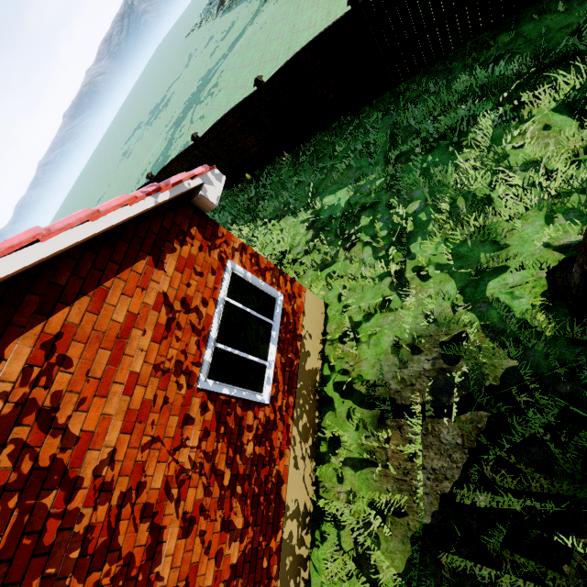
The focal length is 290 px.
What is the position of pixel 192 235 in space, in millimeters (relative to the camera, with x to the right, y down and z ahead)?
(-1485, -853, 4301)

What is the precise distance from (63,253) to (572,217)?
260 inches

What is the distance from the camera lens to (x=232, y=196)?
1198 centimetres

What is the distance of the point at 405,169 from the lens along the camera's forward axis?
23.4ft

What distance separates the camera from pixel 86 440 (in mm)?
2826

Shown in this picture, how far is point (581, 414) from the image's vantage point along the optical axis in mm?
3557

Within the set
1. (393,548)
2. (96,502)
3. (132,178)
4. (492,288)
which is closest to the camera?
(96,502)

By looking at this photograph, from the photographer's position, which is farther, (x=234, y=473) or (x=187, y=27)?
(x=187, y=27)

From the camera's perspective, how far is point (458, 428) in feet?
14.2

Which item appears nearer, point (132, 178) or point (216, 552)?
point (216, 552)

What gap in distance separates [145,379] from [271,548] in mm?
3208

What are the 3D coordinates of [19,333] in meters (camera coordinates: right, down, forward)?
(-2.43, 0.35, 2.61)

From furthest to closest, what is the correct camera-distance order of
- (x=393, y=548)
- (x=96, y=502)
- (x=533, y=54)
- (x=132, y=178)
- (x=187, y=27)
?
(x=187, y=27) > (x=132, y=178) > (x=533, y=54) > (x=393, y=548) > (x=96, y=502)

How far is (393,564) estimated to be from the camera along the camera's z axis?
414cm

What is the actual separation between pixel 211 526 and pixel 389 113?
1010 centimetres

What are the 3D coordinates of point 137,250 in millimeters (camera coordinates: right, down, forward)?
(-1918, -523, 3600)

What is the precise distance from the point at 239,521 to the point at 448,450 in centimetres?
312

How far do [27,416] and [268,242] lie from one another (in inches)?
297

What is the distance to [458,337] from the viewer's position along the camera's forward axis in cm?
486

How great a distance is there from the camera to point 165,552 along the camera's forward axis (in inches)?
125

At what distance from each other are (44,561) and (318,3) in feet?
76.3

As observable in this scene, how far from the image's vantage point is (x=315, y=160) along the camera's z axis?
31.9ft

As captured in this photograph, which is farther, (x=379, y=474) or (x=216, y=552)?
(x=379, y=474)
